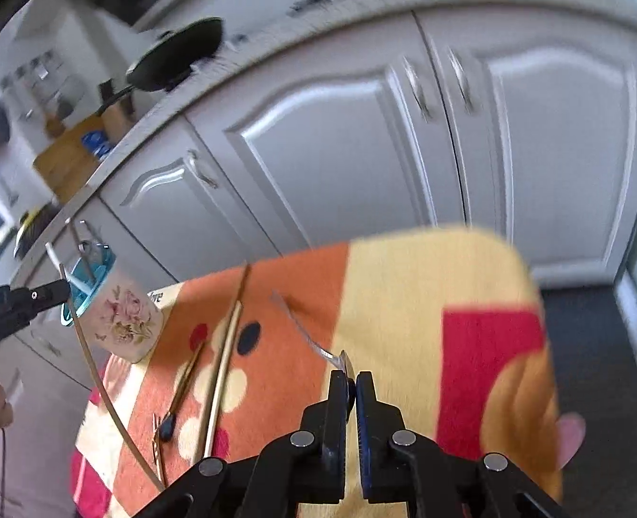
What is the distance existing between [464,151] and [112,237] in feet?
3.064

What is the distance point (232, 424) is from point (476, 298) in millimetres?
219

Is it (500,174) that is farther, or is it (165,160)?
(165,160)

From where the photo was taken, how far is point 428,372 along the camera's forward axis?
17.2cm

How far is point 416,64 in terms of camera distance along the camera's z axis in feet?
1.172

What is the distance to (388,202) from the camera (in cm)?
56.2

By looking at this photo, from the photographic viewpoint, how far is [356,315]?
23.2 centimetres

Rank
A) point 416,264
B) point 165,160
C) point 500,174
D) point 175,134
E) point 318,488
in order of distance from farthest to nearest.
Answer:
point 165,160, point 175,134, point 500,174, point 416,264, point 318,488

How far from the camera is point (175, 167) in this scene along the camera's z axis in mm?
594

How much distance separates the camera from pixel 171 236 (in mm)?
777

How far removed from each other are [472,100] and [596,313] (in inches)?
26.89

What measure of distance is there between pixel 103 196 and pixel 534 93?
104.8 centimetres

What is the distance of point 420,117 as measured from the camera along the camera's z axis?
42.1 centimetres

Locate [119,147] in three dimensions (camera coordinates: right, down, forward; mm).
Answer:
(-470, -282, 541)

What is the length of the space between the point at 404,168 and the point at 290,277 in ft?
1.067

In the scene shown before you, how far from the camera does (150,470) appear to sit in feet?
0.653

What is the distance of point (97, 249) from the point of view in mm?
287

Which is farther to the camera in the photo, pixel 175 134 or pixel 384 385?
pixel 175 134

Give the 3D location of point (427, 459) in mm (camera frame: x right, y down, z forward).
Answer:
(28, 51, 59)

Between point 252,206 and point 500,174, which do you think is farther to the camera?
point 252,206

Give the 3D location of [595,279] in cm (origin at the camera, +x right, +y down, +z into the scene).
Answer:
(73.1, 1.7, 51.8)

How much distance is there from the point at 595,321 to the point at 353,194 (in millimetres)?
746

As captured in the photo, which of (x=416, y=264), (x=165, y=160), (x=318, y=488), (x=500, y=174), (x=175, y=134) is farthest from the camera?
(x=165, y=160)
